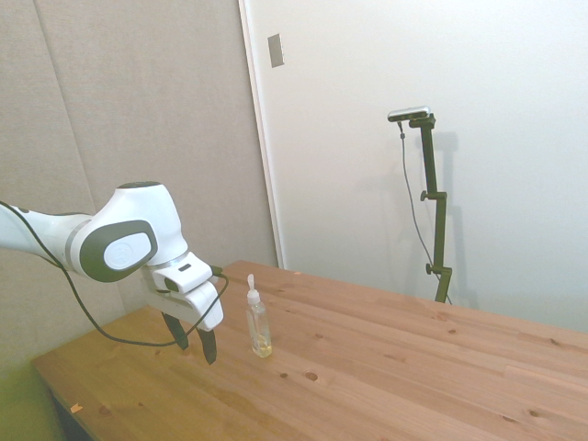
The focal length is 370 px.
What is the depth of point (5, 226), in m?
0.51
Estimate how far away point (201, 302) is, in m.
0.59
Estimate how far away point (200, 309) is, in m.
0.59
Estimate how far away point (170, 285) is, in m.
0.60
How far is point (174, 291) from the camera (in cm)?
61.0
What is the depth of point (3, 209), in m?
0.51
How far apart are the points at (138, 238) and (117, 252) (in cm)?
3.5
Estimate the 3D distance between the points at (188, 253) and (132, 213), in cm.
12.4
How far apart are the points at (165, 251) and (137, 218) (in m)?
0.07
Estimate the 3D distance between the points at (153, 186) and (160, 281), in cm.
15.8
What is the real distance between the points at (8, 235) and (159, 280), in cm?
21.6
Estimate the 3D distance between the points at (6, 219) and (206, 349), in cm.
37.0
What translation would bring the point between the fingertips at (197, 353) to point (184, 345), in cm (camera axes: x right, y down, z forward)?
-3.4, -0.7, 2.2
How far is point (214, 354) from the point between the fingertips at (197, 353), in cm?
5.0
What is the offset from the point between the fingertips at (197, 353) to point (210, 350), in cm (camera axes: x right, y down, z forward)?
3.4, -2.0, -4.1
